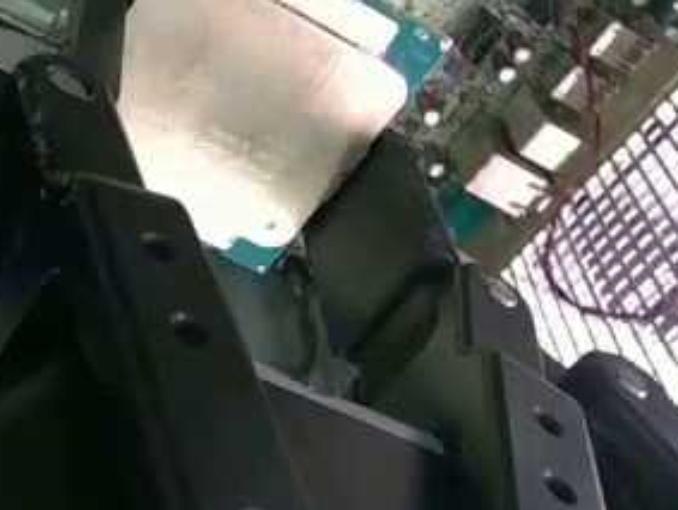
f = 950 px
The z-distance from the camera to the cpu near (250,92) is 6in.
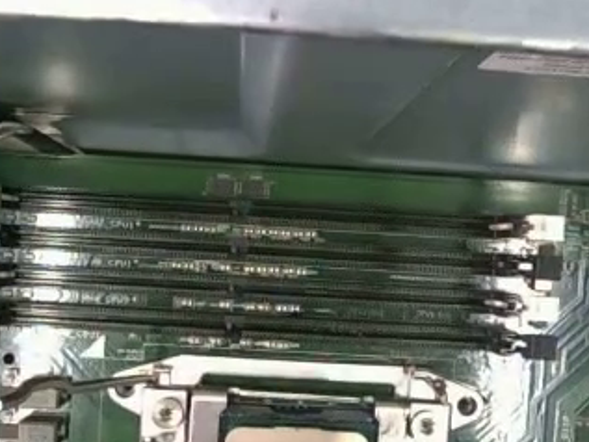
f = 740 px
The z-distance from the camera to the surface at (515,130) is 6in.
